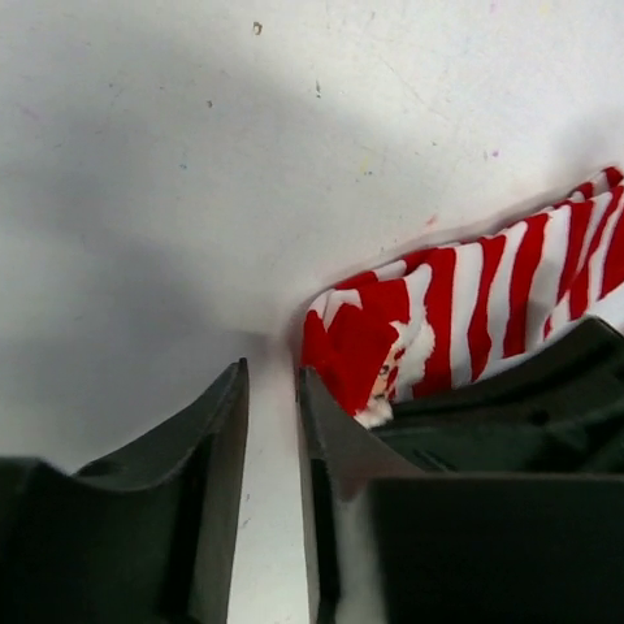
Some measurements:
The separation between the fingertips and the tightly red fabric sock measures 8 cm.
